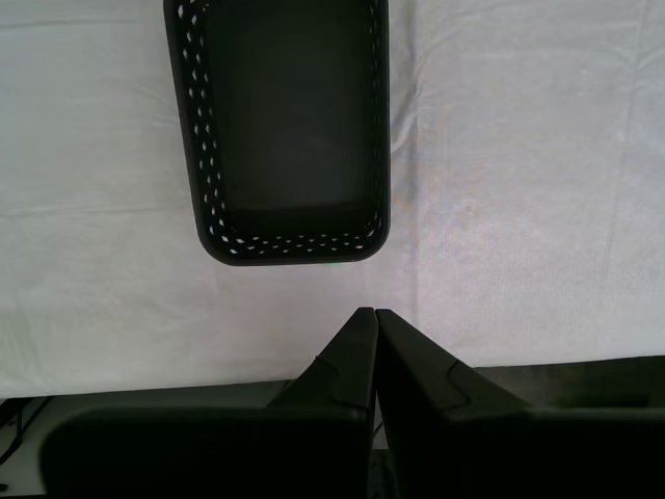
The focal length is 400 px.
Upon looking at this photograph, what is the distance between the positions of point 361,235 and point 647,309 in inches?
10.95

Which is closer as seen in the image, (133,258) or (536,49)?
(536,49)

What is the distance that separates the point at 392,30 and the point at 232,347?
304 mm

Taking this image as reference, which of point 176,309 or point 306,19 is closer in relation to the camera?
point 306,19

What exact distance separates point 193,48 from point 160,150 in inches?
3.44

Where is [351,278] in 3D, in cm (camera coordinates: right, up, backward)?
(1.1, -2.3, -35.9)

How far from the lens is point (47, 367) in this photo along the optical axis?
1.286 feet

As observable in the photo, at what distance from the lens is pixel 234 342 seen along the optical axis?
15.00 inches

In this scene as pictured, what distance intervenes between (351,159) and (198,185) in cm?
11.9

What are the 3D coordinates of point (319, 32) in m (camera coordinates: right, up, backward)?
(-0.014, 0.161, -0.295)

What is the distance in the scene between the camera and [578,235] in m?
0.34

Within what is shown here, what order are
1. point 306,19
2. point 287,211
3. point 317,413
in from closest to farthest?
point 317,413
point 306,19
point 287,211

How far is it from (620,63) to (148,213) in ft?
1.29

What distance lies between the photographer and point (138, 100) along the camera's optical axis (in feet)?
1.02

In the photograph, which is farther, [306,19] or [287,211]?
[287,211]

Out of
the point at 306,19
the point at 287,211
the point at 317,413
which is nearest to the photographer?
the point at 317,413

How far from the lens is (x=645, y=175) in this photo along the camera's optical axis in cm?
32.8

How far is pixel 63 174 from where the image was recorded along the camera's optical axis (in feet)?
1.08

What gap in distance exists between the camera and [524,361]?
1.266 ft

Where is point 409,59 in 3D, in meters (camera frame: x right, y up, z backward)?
(0.053, 0.144, -0.301)

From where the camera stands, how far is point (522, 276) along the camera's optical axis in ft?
1.17

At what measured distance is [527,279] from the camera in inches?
14.11

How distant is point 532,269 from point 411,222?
4.62 inches
